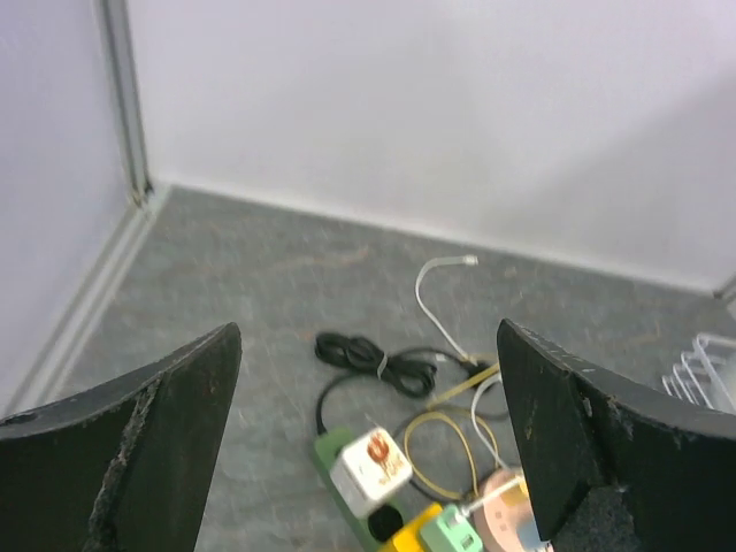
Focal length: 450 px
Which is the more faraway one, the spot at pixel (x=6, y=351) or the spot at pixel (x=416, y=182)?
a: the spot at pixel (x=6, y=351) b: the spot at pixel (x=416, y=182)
b
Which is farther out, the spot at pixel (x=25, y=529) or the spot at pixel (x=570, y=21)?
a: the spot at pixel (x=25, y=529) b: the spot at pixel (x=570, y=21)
b
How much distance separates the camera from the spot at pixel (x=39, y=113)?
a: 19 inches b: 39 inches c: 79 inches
a
